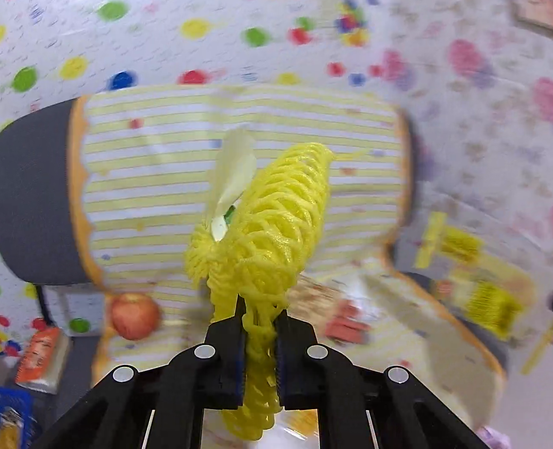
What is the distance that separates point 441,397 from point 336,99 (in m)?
0.499

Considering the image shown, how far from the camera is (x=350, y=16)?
506mm

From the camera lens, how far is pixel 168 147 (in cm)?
31.3

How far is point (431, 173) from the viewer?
25.64 inches

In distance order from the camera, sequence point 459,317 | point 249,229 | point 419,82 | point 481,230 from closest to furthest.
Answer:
point 249,229, point 459,317, point 481,230, point 419,82

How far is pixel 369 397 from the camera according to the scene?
0.198 ft

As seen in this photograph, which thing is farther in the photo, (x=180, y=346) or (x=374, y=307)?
(x=374, y=307)

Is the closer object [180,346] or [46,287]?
[180,346]

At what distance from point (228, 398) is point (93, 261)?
355mm

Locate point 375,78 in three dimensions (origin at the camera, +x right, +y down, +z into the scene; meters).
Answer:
(0.296, -0.426, 0.649)

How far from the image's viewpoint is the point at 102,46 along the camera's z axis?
28.1 cm

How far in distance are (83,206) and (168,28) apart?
32.2 cm

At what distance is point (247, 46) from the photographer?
0.416 metres

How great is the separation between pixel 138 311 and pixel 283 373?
0.334 metres

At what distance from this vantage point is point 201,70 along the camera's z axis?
0.394 meters

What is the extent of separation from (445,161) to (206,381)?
0.760 m

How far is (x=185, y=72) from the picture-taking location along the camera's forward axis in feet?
1.249

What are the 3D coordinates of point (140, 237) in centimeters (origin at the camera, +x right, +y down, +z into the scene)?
(-18.4, 1.7, 32.5)

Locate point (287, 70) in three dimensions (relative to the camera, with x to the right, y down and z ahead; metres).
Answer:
(0.028, -0.322, 0.486)

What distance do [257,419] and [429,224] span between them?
762mm

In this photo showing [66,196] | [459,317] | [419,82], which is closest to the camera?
[66,196]

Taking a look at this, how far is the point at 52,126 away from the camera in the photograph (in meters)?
0.255

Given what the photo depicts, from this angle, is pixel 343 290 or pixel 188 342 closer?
pixel 188 342
